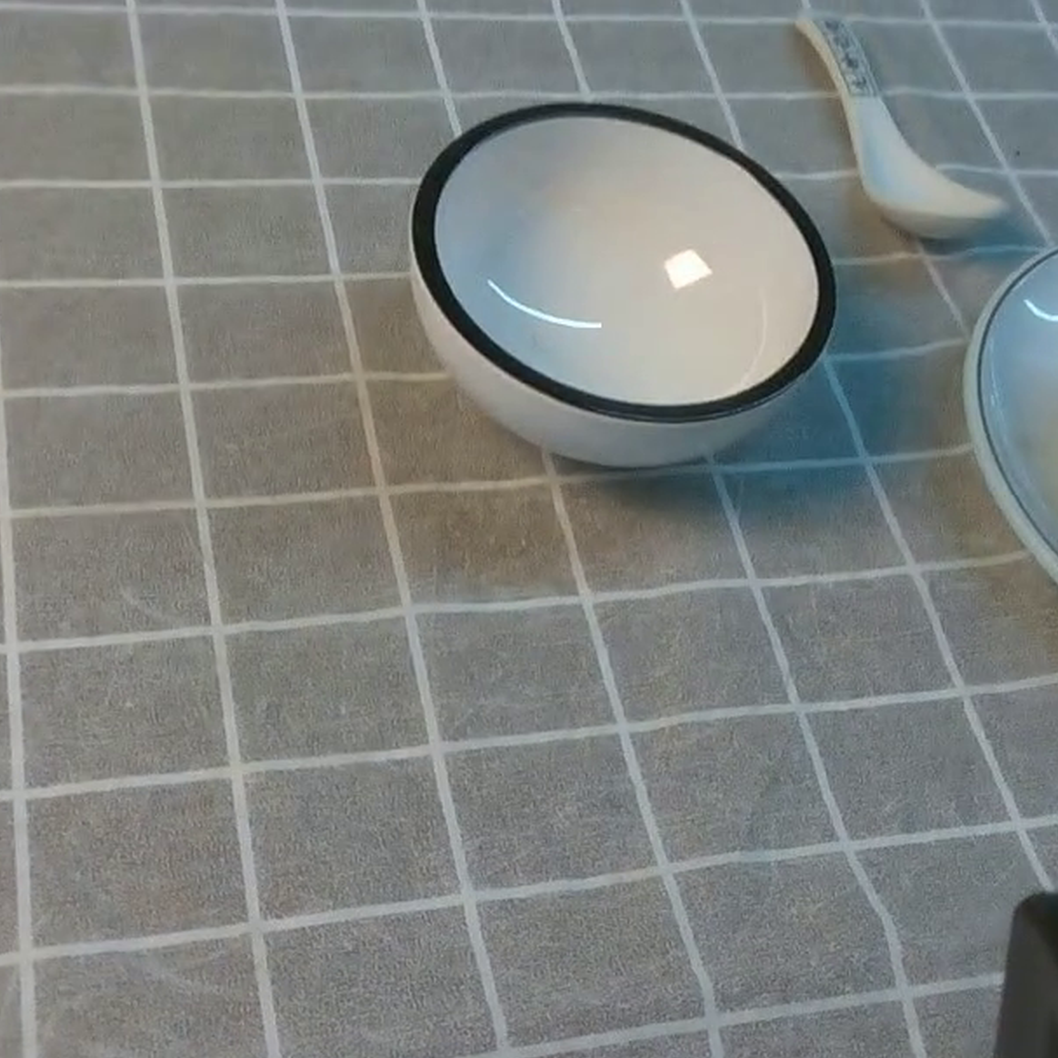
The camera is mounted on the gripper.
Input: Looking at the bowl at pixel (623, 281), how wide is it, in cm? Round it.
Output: To grasp the bowl at pixel (623, 281), the gripper must open about 11cm.
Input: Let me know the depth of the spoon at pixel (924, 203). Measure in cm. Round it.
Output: From the lens, the spoon at pixel (924, 203) is about 51cm away.
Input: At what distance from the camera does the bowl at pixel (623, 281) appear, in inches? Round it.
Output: The distance from the camera to the bowl at pixel (623, 281) is 18in.
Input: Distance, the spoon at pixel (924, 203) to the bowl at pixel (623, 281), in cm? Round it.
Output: The direct distance between the spoon at pixel (924, 203) and the bowl at pixel (623, 281) works out to 12cm.
